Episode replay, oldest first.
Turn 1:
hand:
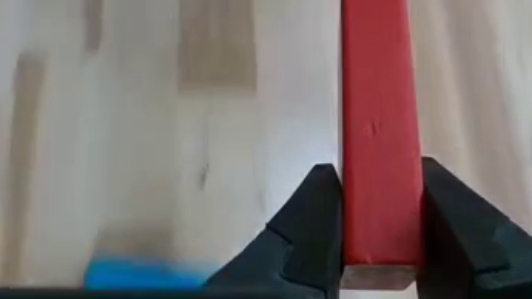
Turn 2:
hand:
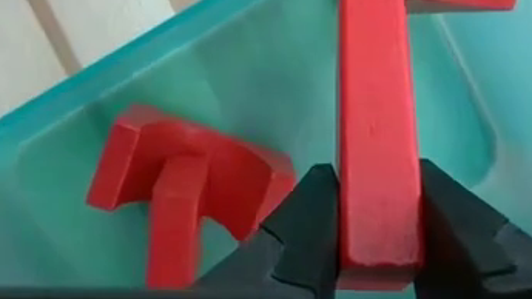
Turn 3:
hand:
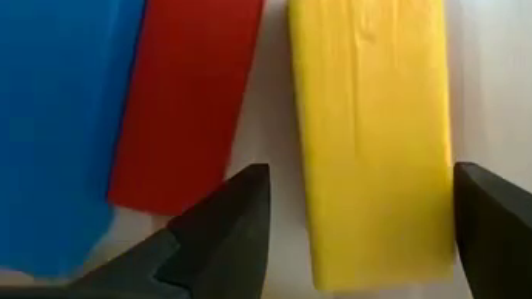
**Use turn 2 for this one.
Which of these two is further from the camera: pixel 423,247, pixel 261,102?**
pixel 261,102

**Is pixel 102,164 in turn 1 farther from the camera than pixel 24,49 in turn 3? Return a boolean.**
True

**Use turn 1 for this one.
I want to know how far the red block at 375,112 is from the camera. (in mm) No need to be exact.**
97

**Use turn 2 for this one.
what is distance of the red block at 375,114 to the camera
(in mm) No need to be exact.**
96

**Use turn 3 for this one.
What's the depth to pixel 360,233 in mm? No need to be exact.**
99

